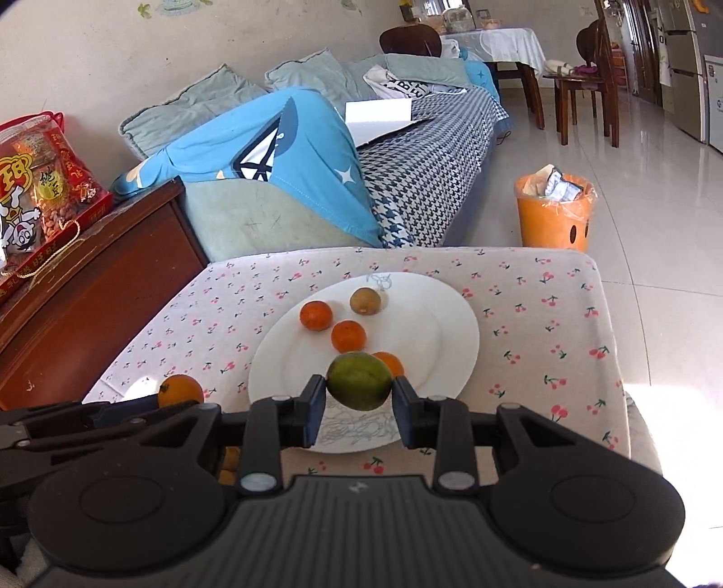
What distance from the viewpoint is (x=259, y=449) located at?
2.65 inches

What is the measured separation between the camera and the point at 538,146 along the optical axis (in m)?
1.590

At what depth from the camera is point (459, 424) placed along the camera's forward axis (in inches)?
3.13

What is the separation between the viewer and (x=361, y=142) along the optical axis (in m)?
0.750

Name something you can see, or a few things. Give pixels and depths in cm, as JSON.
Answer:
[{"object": "green fruit", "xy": [359, 381], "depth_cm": 13.8}]

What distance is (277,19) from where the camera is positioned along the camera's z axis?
1.042 meters

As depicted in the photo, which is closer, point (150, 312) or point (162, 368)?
point (162, 368)

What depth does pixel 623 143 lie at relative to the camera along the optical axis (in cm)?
142.1

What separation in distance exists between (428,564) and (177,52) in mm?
1246

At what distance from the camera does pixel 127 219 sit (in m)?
0.410

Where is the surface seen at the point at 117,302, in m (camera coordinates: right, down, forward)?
(-0.365, -0.002, 0.419)

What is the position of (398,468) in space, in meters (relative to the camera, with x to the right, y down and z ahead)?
(0.027, 0.108, 0.203)

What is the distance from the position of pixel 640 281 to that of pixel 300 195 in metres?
0.846

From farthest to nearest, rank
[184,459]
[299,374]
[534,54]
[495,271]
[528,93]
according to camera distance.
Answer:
[528,93] > [534,54] > [495,271] > [299,374] > [184,459]

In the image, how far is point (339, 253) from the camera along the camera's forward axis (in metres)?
0.439

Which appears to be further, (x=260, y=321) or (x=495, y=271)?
(x=260, y=321)

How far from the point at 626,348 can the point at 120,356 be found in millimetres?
916

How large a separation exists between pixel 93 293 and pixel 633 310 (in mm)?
1053
